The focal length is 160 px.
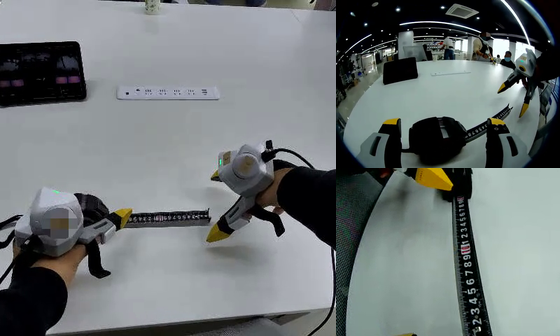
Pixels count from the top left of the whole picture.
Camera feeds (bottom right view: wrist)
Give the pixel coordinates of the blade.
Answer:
(469, 286)

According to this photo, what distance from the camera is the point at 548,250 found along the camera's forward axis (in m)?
0.153

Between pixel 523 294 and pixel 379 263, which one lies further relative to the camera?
pixel 379 263

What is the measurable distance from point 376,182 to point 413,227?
25.9 cm

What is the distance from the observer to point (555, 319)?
0.374ft

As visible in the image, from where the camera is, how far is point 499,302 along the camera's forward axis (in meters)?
0.141

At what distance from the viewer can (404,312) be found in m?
0.163

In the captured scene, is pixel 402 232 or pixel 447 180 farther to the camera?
pixel 402 232

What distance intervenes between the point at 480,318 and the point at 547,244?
0.115 metres

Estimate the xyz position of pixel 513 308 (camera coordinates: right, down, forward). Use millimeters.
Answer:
(60, 54, 134)

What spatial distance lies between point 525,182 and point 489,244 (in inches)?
5.67

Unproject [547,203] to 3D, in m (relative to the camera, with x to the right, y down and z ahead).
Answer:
(0.142, -0.076, 0.191)

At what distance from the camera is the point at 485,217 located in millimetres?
204

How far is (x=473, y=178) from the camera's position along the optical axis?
263 mm

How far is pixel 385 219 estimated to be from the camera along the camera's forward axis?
0.262 m

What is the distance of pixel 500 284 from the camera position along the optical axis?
0.150 metres

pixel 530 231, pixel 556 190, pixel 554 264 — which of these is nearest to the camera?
pixel 554 264

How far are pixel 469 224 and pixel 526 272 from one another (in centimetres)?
9.0
